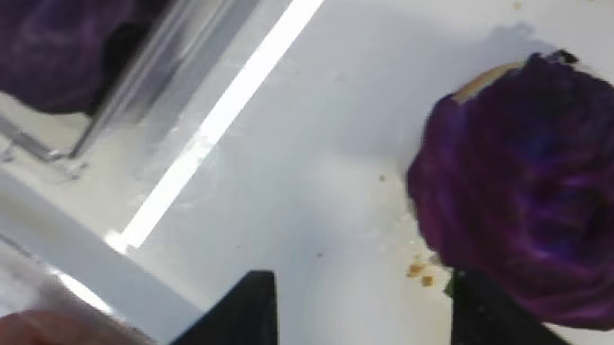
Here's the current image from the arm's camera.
Input: How much space is there between your fingertips and the purple cabbage located at (551, 185)?
A. 15.1 cm
B. 8.4 cm
Output: B
